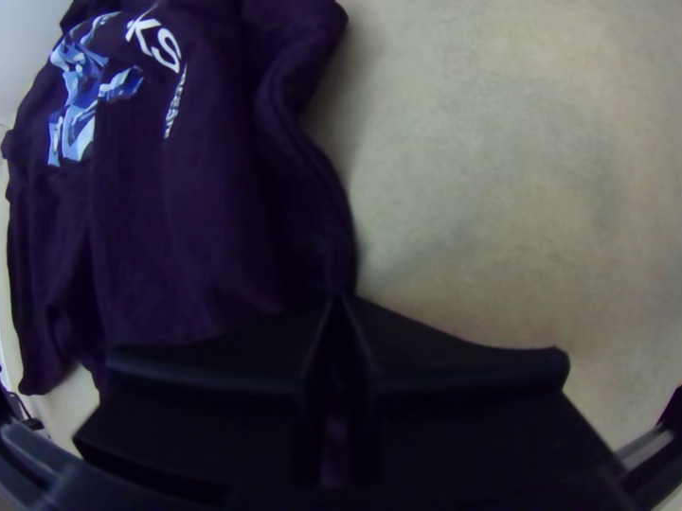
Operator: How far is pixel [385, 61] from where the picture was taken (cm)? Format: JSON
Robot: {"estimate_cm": 11.3}
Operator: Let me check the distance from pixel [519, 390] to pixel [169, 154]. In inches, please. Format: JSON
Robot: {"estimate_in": 5.4}
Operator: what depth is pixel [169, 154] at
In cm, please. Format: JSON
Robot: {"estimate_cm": 11.5}
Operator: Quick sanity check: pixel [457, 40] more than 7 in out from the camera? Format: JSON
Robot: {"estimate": false}
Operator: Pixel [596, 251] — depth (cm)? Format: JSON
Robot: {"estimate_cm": 8.8}
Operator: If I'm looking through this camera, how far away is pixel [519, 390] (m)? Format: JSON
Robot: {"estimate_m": 0.041}
